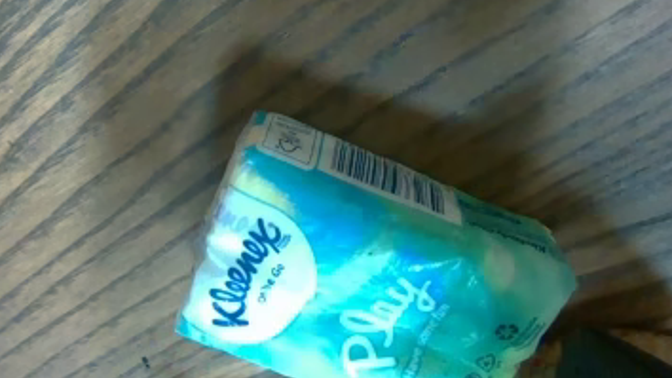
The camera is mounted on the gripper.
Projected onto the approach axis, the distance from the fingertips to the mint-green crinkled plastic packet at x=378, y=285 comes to 0.031 m.
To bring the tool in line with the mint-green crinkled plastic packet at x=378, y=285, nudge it right.
